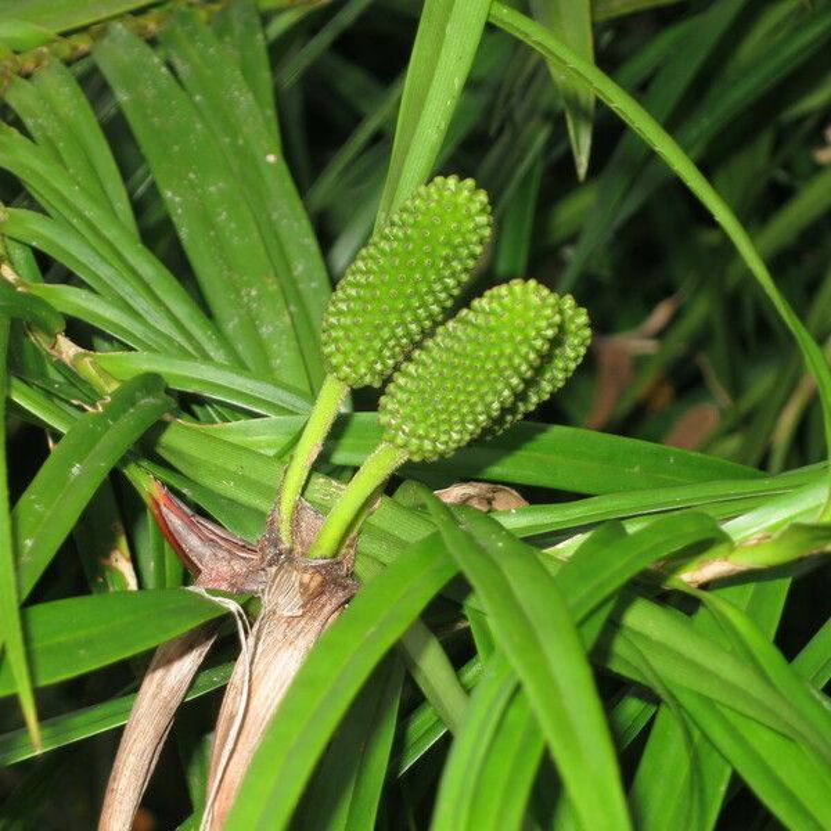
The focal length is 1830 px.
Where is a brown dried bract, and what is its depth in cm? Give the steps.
Location: (256, 668)
Opposite edges: (123, 828), (304, 502)
Size in the image = √((304 - 123)² + (828 - 502)²) = 373 px
Actual size ≈ 9.3 cm
Depth = focal length × actual size / size in the image = 1830 × 9.3 / 373 = 45.6 cm
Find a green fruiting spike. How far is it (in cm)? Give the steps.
Location: (389, 304)
Opposite edges: (281, 533), (467, 179)
Size in the image = √((467 - 281)² + (533 - 179)²) = 400 px
Actual size ≈ 10.0 cm
Depth = focal length × actual size / size in the image = 1830 × 10.0 / 400 = 45.8 cm
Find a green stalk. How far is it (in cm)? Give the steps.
Location: (309, 449)
Opposite edges: (280, 535), (335, 378)
Size in the image = √((335 - 280)² + (535 - 378)²) = 166 px
Actual size ≈ 4.2 cm
Depth = focal length × actual size / size in the image = 1830 × 4.2 / 166 = 46.3 cm
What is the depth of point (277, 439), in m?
0.512
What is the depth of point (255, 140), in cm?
62.9
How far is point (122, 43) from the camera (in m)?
0.649
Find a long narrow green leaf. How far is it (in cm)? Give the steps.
Location: (525, 454)
Opposite edges: (218, 430), (758, 475)
Size in the image = √((758 - 218)² + (475 - 430)²) = 542 px
Actual size ≈ 15.5 cm
Depth = focal length × actual size / size in the image = 1830 × 15.5 / 542 = 52.3 cm
